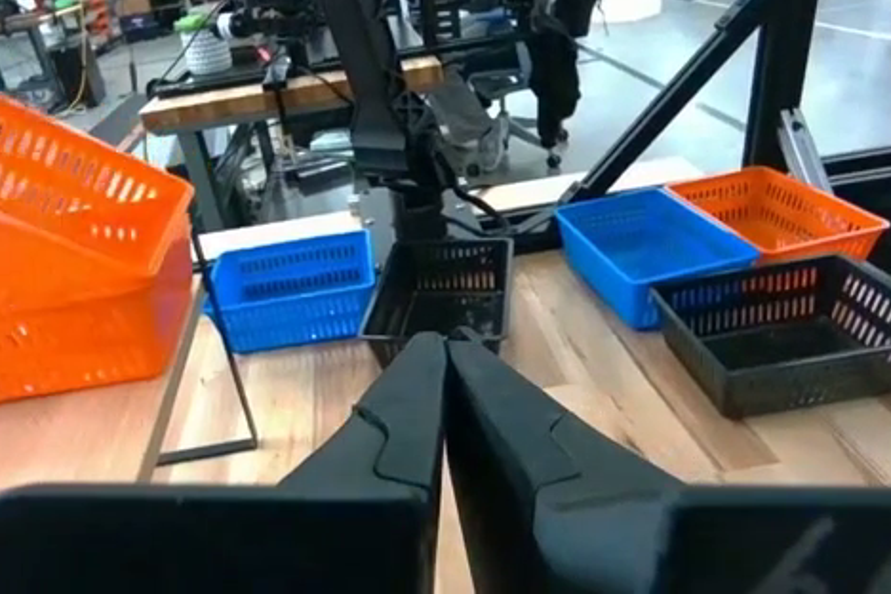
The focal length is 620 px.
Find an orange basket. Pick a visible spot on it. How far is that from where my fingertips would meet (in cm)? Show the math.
Where the fingertips would meet: pixel (451, 364), depth ~ 11.0 cm
Orange basket: pixel (791, 219), depth ~ 57.2 cm
Forward = object depth - fingertip depth = 57.2 - 11.0 = 46.2 cm
Right of the fingertips ~ 36.1 cm
Down from the fingertips ~ -5.3 cm
Straight-line distance = sqrt(forward**2 + right**2 + down**2) = sqrt(46.2**2 + 36.1**2 + (-5.3)**2) = 58.9 cm
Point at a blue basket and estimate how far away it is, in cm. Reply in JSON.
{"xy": [265, 280], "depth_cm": 63.0}
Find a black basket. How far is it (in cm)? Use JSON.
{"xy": [802, 334], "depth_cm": 46.9}
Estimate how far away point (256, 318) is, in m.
0.539
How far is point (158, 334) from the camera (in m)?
0.298
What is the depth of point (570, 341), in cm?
50.6
